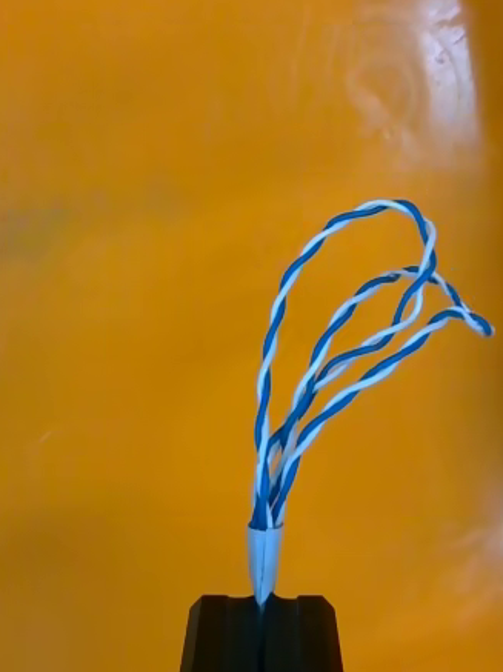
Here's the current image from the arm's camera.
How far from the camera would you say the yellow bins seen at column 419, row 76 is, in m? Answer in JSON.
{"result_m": 0.152}

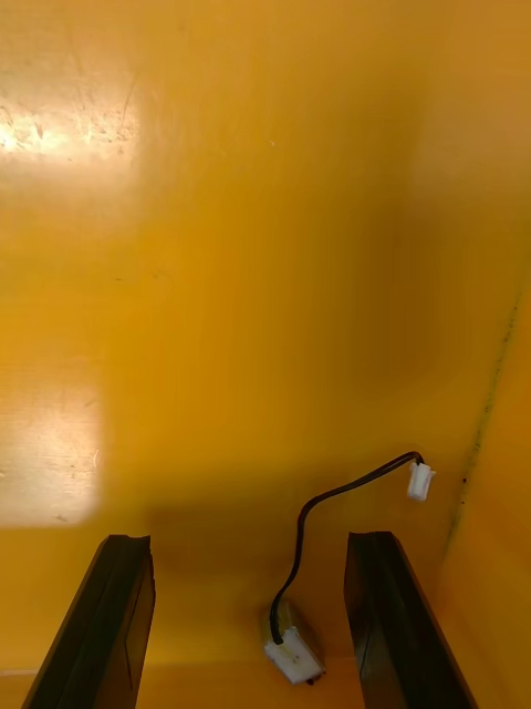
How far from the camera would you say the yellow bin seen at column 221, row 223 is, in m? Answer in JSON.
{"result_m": 0.088}

